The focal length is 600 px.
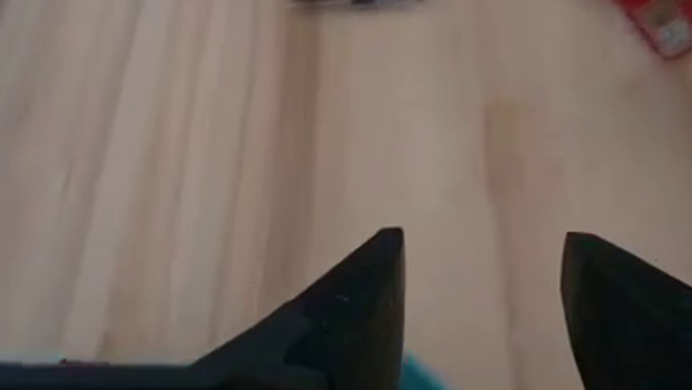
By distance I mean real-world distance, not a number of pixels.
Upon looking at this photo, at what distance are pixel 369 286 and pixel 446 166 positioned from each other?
297 millimetres

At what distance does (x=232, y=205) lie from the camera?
38.6cm

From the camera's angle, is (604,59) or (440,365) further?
(604,59)

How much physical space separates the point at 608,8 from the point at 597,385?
1.253 ft

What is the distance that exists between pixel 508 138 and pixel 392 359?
302mm

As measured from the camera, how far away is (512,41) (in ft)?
1.314

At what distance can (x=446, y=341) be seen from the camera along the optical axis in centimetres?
32.5

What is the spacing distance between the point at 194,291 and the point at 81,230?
0.288 ft

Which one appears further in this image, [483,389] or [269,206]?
[269,206]

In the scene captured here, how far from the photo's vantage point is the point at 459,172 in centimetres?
36.6

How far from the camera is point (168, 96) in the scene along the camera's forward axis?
0.433 meters

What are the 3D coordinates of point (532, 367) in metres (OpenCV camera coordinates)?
(0.099, 0.091, 0.311)

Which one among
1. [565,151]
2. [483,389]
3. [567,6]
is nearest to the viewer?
[483,389]

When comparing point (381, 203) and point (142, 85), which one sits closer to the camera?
point (381, 203)

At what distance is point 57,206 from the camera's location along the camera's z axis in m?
0.409

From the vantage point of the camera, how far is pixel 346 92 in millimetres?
407

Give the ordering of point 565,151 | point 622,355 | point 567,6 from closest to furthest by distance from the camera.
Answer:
point 622,355
point 565,151
point 567,6

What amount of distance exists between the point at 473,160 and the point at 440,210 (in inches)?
1.55

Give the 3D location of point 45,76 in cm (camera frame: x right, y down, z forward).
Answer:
(-21.4, -8.7, 46.1)

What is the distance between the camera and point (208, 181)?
39.7 centimetres

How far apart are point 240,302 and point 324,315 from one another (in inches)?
11.58

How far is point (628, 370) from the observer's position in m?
0.076

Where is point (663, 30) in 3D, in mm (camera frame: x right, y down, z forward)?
(216, -112, 372)
